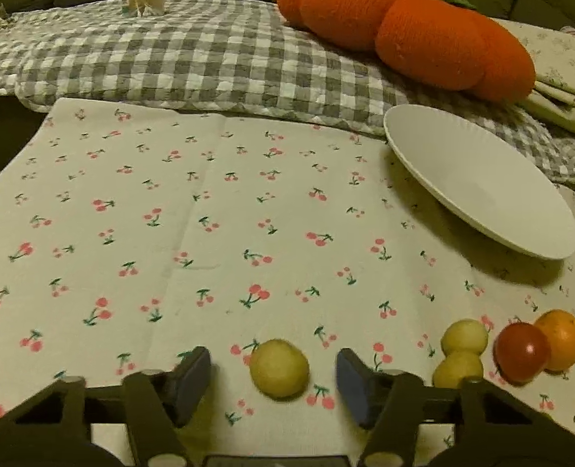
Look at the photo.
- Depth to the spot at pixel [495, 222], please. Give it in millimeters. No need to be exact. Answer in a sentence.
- From the lens, the spot at pixel [495, 222] is about 289 mm away.
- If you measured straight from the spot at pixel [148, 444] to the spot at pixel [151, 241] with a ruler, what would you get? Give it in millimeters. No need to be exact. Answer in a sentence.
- The 3D distance between the spot at pixel [148, 444] and the spot at pixel [151, 241] comes to 165 mm.
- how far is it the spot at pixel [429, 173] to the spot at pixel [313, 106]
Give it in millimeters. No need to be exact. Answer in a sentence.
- The direct distance between the spot at pixel [429, 173] and the spot at pixel [313, 106] works out to 126 mm.
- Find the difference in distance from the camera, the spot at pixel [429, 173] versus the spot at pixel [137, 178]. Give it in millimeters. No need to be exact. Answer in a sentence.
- The distance from the camera to the spot at pixel [429, 173] exceeds that to the spot at pixel [137, 178] by 50 mm.
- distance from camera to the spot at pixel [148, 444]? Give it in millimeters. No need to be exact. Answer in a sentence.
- The picture puts the spot at pixel [148, 444] at a depth of 62 mm.
